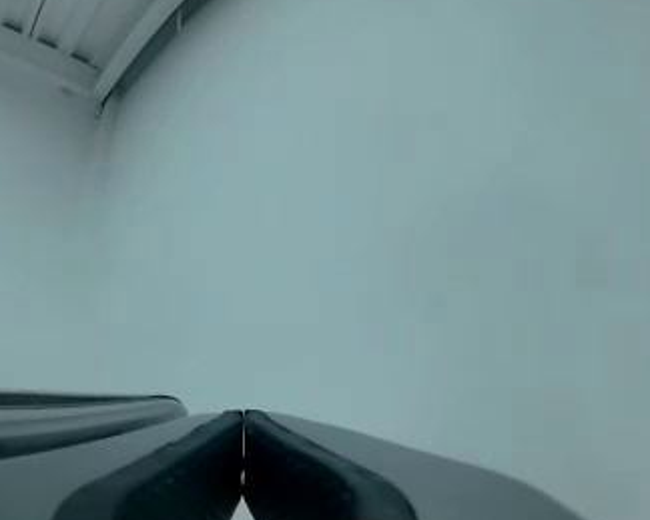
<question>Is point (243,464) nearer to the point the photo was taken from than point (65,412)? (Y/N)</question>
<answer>N</answer>
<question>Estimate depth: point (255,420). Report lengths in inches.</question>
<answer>3.9</answer>
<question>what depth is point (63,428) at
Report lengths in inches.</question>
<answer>2.3</answer>
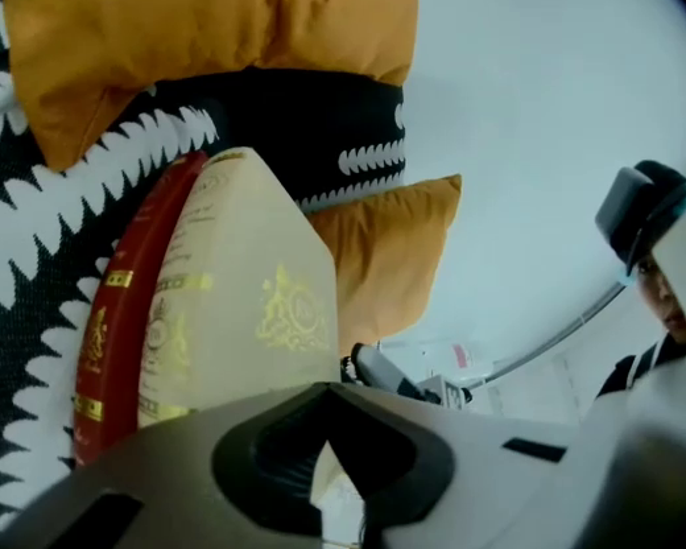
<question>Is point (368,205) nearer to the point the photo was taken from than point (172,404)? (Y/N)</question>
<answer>N</answer>
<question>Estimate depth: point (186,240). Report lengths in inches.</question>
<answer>3.5</answer>
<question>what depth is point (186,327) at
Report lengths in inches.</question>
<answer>2.9</answer>
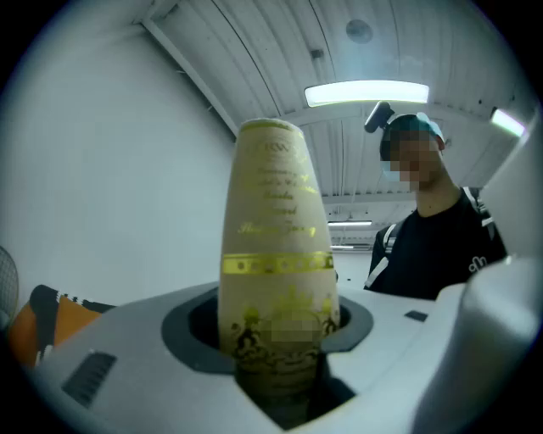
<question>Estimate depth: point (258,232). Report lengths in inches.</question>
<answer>2.6</answer>
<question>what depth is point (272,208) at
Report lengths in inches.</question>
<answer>2.7</answer>
